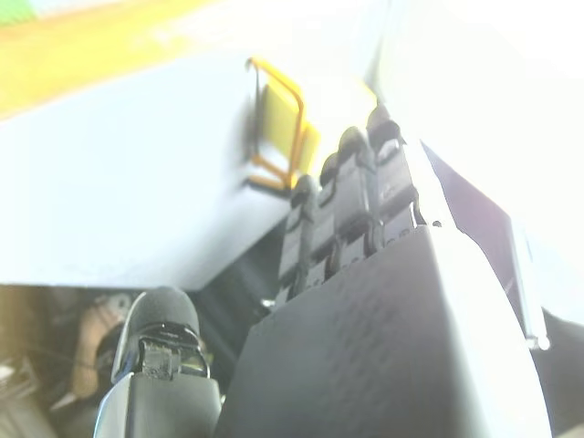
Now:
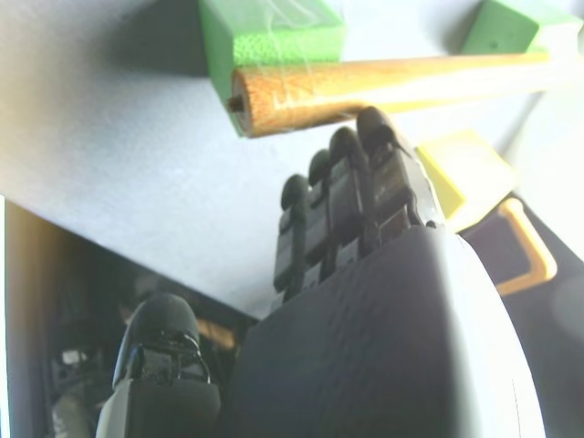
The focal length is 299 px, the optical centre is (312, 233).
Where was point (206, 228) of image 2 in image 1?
[26, 221]
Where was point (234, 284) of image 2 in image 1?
[110, 263]
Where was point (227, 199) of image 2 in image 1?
[32, 184]
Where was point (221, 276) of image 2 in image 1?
[86, 262]
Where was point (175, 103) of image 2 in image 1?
out of view
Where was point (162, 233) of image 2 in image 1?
out of view
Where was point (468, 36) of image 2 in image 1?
out of view
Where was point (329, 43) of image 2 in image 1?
out of view
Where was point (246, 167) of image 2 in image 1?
[34, 143]
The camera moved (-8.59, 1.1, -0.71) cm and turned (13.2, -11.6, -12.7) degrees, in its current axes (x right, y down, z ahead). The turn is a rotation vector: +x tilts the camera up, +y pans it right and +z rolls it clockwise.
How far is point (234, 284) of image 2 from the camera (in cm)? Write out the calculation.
Same point in image 1: (110, 263)
Lens distortion: small
Without the rotation = (110, 263) rotated by (-13.2, 11.6, 12.7) degrees = (175, 291)
Shift in x = 175 - 234 = -59 px
Pixels from centre = 175 - 312 = -137 px
Depth = (focal length × move right - pixels from centre × move ahead) / shift = (299 × (-8.59) - (-137) × (-0.71)) / (-59) = (-2568.41 - 97.27) / (-59) = -2665.68 / (-59) = 45.2 cm
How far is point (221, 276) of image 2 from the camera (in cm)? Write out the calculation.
Same point in image 1: (86, 262)
Lens distortion: small
Without the rotation = (86, 262) rotated by (-13.2, 11.6, 12.7) degrees = (157, 285)
Shift in x = 157 - 221 = -64 px
Pixels from centre = 157 - 312 = -155 px
Depth = (focal length × move right - pixels from centre × move ahead) / shift = (299 × (-8.59) - (-155) × (-0.71)) / (-64) = (-2568.41 - 110.05) / (-64) = -2678.46 / (-64) = 41.9 cm
